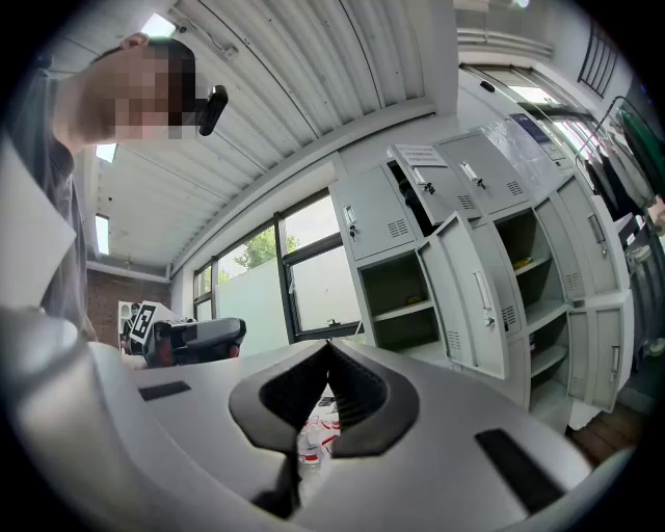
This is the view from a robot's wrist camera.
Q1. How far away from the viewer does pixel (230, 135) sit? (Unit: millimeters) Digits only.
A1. 1126

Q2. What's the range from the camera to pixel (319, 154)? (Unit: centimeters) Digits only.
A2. 143.4

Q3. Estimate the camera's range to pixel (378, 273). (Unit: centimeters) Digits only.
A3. 92.9

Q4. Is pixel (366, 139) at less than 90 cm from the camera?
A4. nope

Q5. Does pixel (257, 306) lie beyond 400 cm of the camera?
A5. nope

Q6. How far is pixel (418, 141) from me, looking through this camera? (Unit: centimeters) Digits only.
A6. 110.6

